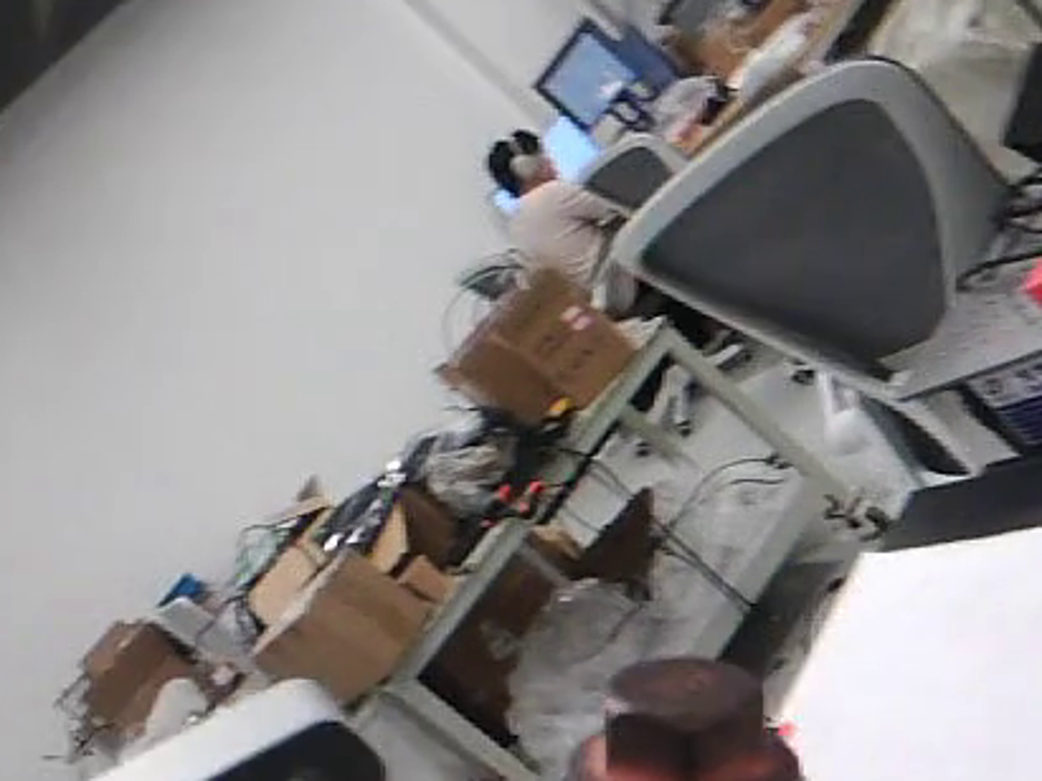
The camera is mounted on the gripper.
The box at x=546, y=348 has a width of 29 centimetres.
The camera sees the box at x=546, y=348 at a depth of 250 centimetres.
